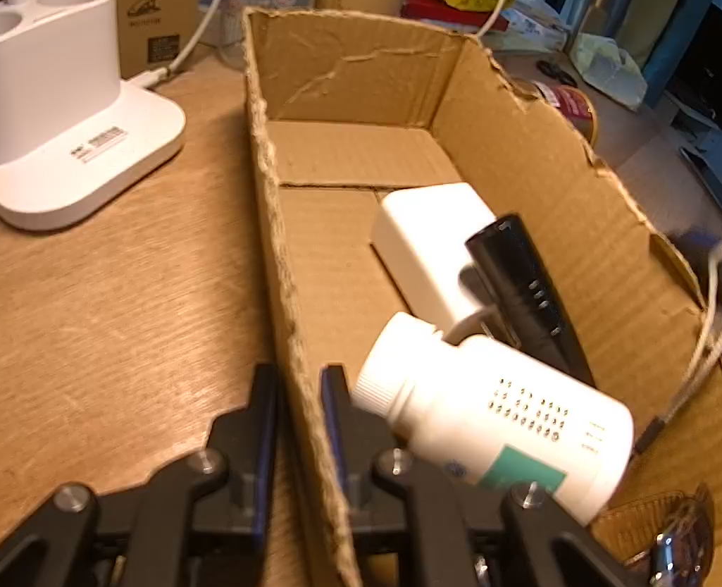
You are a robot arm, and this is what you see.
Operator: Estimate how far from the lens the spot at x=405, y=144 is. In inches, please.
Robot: 9.0 inches
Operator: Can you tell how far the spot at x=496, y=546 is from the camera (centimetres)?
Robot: 6.9 centimetres
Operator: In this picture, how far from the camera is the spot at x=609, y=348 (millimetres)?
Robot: 142 millimetres
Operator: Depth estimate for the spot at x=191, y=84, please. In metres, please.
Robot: 0.221 metres
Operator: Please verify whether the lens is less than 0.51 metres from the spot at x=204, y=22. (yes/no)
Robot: yes
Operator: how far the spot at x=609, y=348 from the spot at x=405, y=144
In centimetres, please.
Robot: 15.0 centimetres
